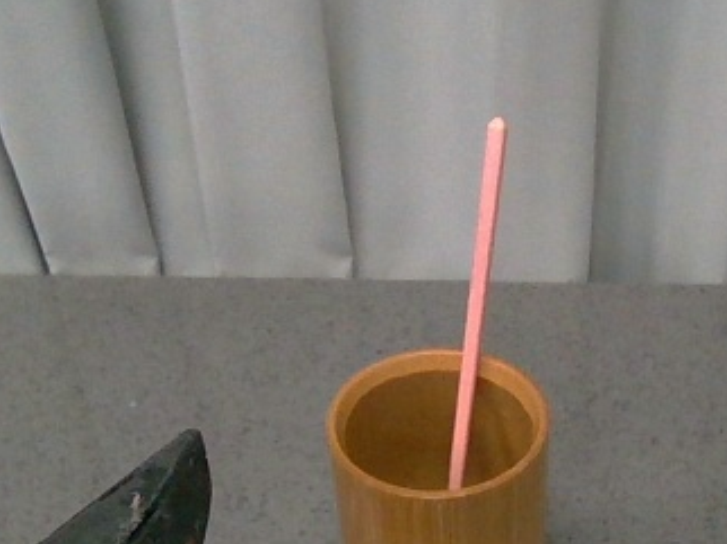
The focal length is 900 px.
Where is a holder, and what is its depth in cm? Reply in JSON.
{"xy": [439, 536], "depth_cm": 31.3}
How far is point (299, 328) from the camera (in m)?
0.602
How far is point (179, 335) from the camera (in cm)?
59.7
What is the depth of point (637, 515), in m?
0.463
